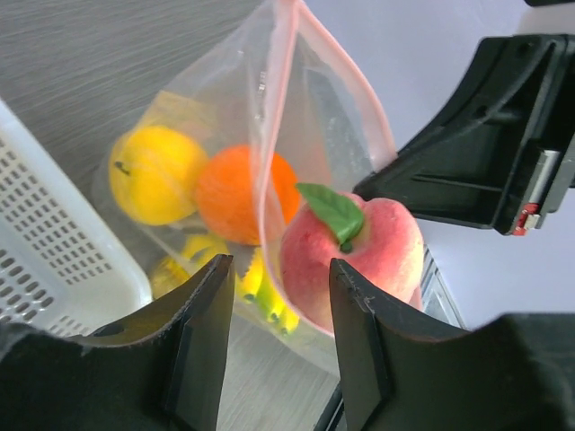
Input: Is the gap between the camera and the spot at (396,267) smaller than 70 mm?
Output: nope
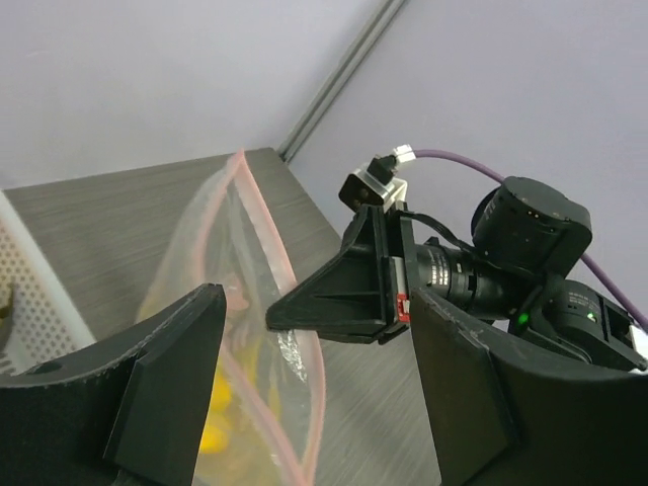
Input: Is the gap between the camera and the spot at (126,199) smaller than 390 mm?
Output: nope
